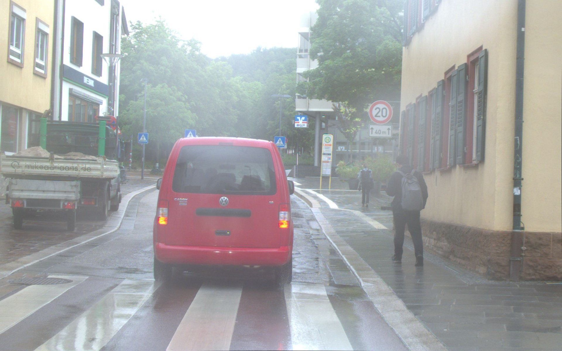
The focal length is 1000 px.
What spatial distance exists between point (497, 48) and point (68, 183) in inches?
356

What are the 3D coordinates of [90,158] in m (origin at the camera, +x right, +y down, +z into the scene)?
(-4.51, -0.31, 23.88)

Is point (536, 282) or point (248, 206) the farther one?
point (536, 282)

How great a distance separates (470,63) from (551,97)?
112 inches

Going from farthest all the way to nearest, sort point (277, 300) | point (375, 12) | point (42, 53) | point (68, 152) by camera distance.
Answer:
point (42, 53), point (375, 12), point (68, 152), point (277, 300)

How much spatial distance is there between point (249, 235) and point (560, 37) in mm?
4875

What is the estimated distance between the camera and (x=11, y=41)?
102ft

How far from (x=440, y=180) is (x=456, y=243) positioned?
8.56ft

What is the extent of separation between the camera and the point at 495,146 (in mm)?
13527

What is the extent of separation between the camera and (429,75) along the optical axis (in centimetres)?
2107

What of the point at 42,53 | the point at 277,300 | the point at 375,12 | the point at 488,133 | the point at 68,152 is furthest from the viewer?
the point at 42,53

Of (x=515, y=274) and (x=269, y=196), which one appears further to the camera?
(x=515, y=274)

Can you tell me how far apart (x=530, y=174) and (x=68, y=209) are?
9629 millimetres

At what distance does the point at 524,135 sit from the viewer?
12908mm

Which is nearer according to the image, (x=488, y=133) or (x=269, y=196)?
(x=269, y=196)

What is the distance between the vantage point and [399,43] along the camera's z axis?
28.3 meters

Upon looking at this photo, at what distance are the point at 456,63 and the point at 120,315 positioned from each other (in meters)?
9.42

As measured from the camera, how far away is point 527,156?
12.8 meters

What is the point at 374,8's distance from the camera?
29.7 metres

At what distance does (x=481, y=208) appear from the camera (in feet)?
47.1

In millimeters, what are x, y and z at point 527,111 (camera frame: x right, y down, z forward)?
(3169, -767, 12780)

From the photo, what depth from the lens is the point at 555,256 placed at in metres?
12.8

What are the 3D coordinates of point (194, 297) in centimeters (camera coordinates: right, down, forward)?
(-95, 141, 1134)
